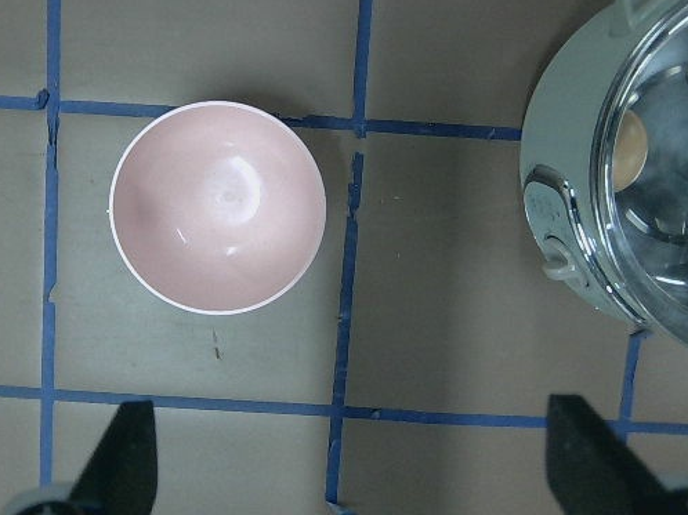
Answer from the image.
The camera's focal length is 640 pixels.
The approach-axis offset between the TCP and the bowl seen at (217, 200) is 13.6 in.
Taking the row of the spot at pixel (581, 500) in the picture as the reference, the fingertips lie above it.
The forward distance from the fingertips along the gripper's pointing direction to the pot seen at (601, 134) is 8.7 in.
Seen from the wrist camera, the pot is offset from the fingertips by 6.5 in to the right.
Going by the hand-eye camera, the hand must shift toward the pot up.
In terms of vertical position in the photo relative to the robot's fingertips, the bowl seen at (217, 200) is further up.
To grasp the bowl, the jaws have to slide left.
